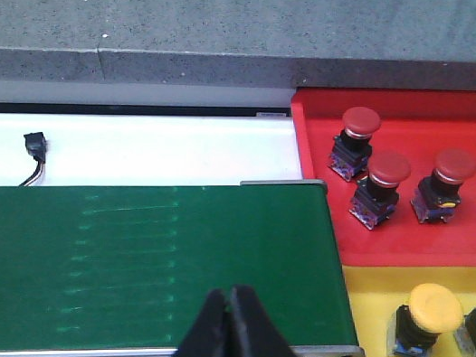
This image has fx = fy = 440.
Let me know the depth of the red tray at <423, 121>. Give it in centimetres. ~55.5 cm.
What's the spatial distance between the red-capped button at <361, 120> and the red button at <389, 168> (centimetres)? ~6.6 cm.
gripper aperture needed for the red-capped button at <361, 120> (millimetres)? ~36 mm.
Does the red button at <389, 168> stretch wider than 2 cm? Yes.
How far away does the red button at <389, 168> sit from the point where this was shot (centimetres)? ~40.3 cm.
